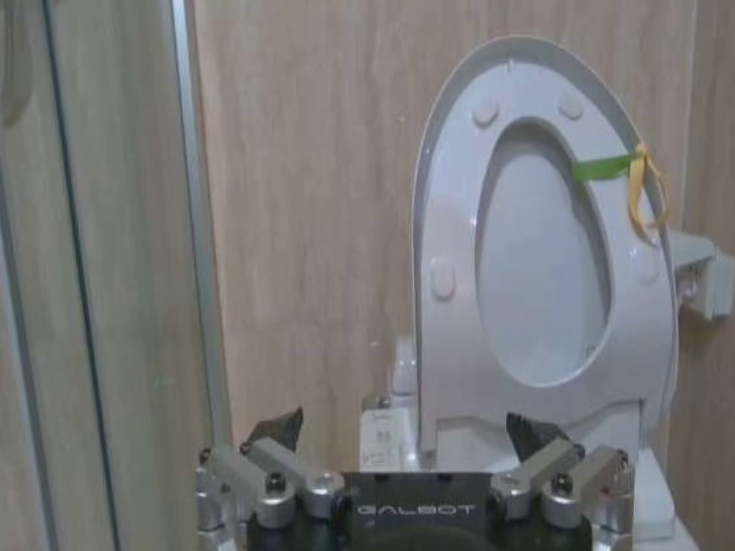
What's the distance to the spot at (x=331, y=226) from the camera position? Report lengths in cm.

roughly 100.8cm

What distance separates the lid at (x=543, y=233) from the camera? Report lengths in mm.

roughly 692mm

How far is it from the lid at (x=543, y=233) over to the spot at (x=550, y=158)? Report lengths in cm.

roughly 9.4cm

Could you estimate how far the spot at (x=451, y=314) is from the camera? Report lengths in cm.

roughly 63.9cm

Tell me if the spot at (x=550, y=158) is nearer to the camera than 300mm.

no

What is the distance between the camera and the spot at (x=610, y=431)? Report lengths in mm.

roughly 660mm

